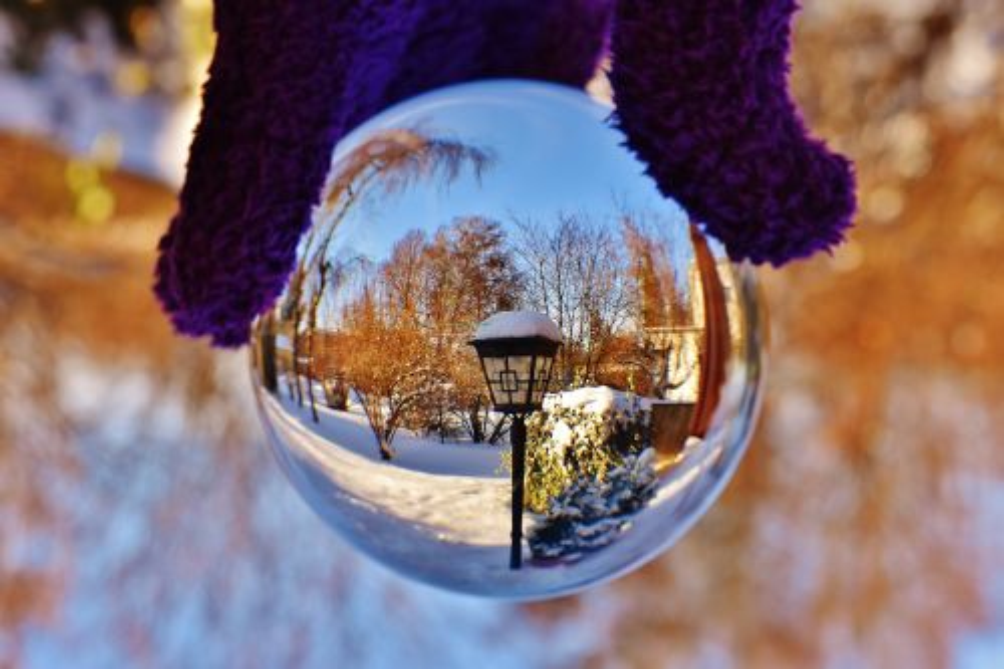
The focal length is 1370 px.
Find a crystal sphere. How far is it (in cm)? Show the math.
Position in the image: (505, 346)
Edges: (400, 105), (605, 579)
Size in the image = √((605 - 400)² + (579 - 105)²) = 516 px
Physical size ≈ 8.0 cm
Depth = focal length · physical size / size in the image = 1370 · 8.0 / 516 = 21.2 cm
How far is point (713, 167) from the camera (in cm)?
22.2
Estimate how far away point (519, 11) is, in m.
0.259
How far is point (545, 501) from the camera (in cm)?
21.4
